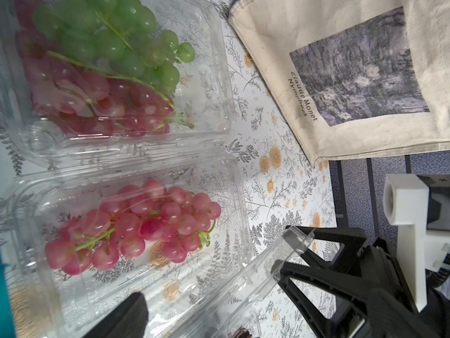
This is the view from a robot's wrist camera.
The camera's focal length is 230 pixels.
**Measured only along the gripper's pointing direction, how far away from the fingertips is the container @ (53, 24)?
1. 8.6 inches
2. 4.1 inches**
2. 4.1 inches

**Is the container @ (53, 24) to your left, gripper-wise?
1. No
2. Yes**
2. Yes

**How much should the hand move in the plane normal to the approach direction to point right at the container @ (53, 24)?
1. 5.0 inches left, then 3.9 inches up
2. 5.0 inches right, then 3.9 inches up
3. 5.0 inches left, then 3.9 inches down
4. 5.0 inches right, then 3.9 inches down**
1. 5.0 inches left, then 3.9 inches up

